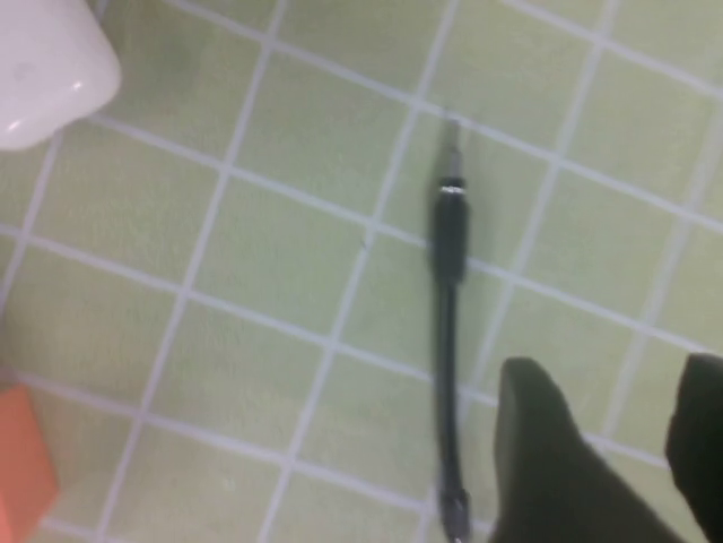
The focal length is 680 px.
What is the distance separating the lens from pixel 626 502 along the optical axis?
0.238ft

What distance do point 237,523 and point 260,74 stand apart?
0.146m

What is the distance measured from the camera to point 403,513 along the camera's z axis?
0.758ft

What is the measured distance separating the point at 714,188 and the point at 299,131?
0.147 m

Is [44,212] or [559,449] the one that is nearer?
[559,449]

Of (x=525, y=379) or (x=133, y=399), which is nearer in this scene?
(x=525, y=379)

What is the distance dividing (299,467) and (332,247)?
7.4 centimetres

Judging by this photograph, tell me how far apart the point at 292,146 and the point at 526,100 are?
8.1 cm

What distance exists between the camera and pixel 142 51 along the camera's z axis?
212 millimetres

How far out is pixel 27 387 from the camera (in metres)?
0.211

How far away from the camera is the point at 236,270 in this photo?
0.219m

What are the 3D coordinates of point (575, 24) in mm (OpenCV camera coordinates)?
(76, -86, 232)

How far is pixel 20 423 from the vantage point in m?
0.200

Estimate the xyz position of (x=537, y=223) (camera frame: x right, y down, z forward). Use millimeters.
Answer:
(63, -19, 233)

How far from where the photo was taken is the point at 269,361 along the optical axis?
0.222 metres

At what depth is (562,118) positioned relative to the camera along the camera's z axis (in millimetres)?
232

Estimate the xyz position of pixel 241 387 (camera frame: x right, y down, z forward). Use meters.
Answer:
(-0.036, 0.035, 0.221)

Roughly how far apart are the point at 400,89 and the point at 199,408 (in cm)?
12.3

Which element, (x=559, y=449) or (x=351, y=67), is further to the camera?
(x=351, y=67)

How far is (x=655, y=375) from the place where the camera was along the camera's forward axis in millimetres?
241

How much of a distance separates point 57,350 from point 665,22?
0.750 ft
